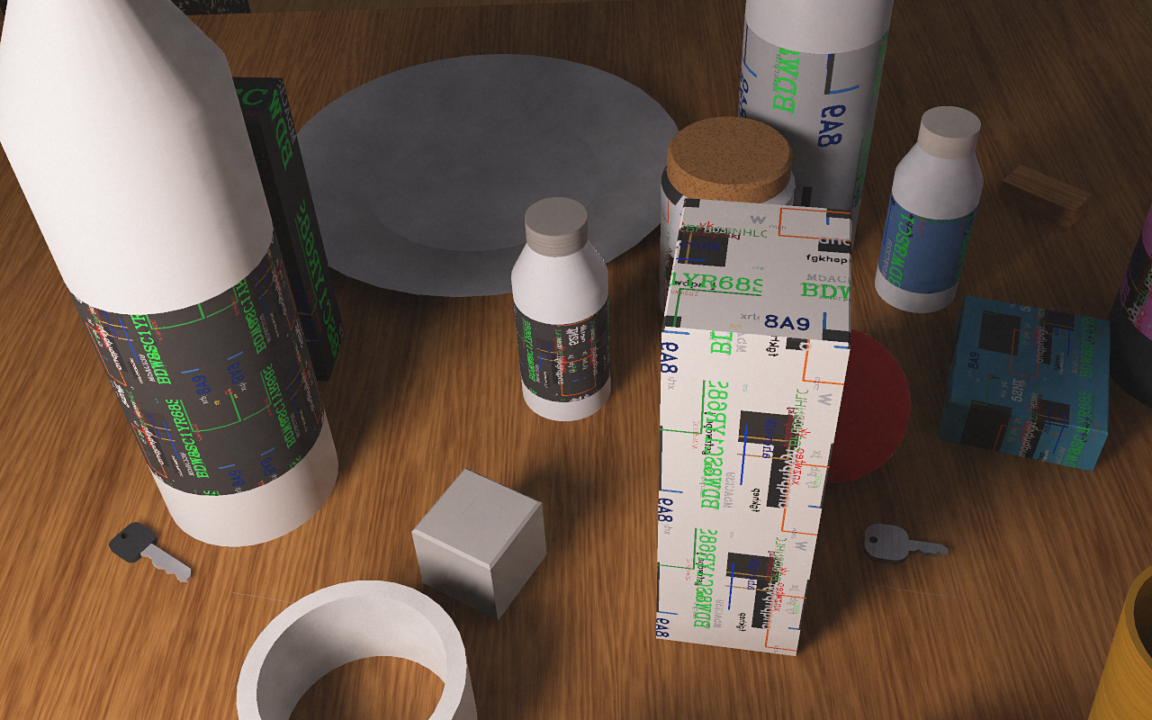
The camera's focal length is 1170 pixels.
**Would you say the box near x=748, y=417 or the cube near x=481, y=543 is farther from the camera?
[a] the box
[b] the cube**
[b] the cube

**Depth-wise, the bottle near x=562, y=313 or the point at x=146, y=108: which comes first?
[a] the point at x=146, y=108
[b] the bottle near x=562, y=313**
[a] the point at x=146, y=108

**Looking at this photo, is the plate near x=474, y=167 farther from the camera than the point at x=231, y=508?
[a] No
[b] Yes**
[b] Yes

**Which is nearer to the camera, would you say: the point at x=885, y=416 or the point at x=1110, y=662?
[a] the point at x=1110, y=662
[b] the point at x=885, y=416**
[a] the point at x=1110, y=662

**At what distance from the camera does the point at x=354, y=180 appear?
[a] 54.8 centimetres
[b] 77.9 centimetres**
[b] 77.9 centimetres

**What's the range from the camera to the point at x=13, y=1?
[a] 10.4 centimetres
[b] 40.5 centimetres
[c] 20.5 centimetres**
[b] 40.5 centimetres

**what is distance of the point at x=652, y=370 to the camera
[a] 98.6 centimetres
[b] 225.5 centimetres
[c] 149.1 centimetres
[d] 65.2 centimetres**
[d] 65.2 centimetres

